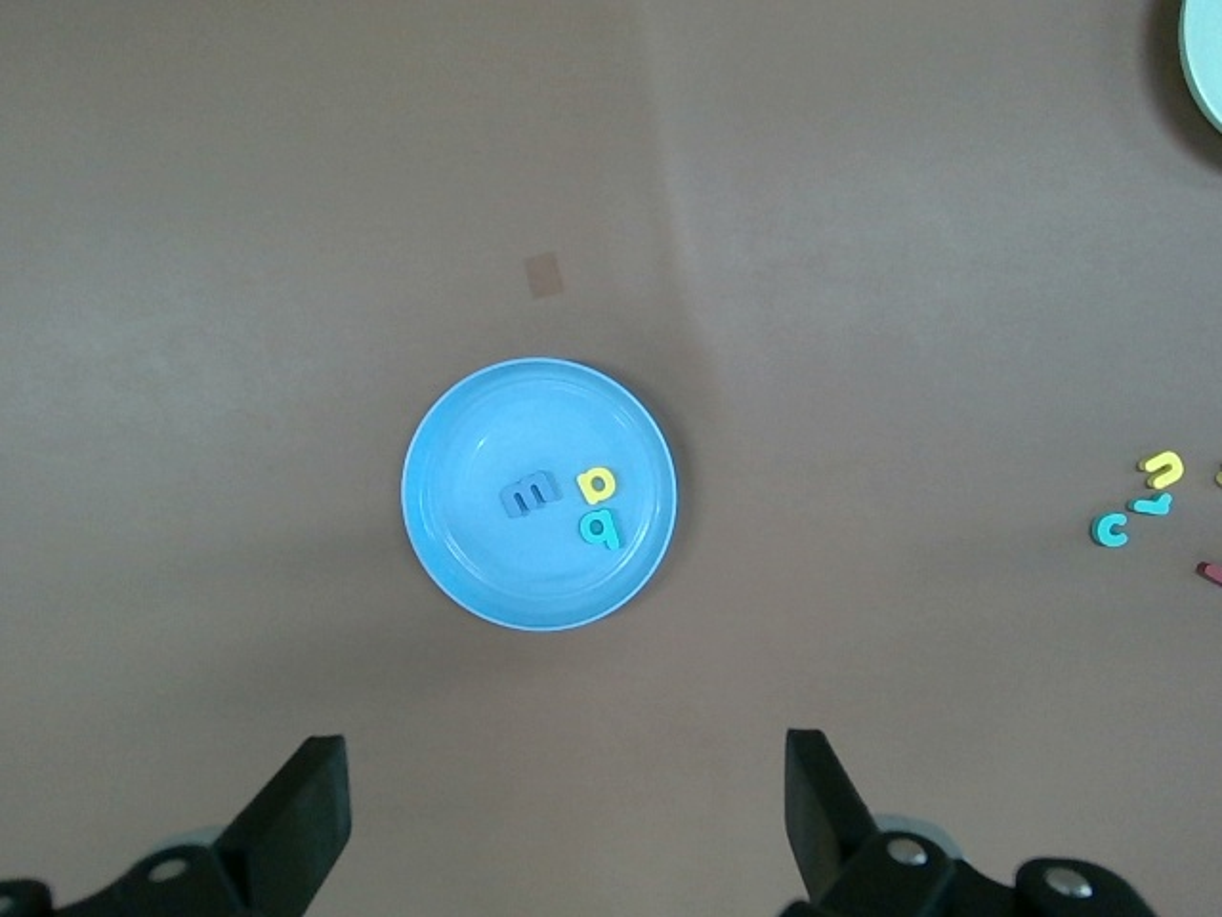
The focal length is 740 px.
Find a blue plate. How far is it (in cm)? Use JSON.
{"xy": [541, 491], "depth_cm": 54.7}
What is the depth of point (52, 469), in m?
0.563
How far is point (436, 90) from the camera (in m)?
0.521
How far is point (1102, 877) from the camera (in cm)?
9.5
